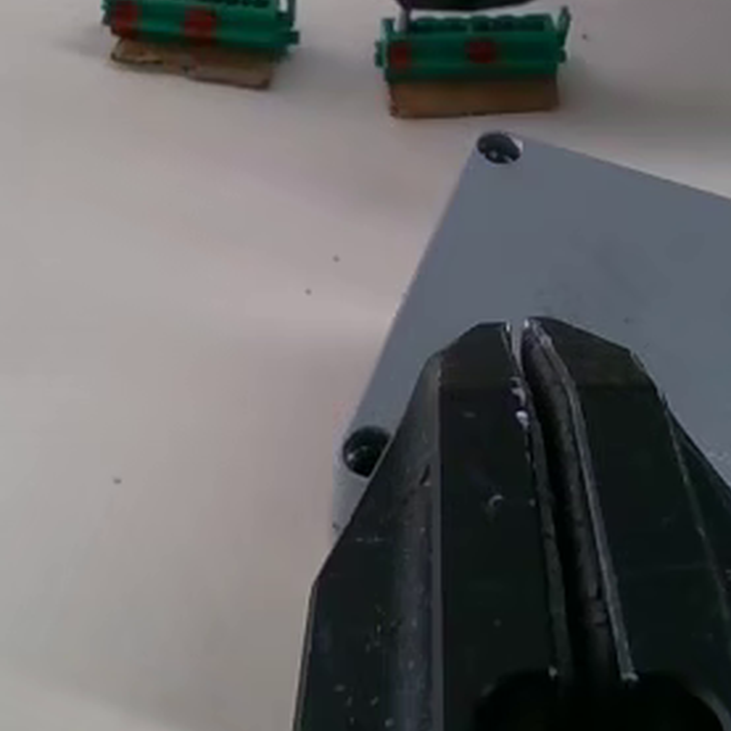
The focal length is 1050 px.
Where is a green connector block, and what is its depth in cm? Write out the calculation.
Position in the image: (460, 48)
Endpoints: (375, 53), (565, 42)
Size in the image = √((565 − 375)² + (53 − 42)²) = 190 px
Real size ≈ 4.6 cm
Depth = focal length × real size ÷ size in the image = 1050 × 4.6 ÷ 190 = 25.4 cm
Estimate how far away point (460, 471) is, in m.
0.068
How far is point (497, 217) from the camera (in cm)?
15.8
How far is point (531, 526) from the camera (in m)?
0.065
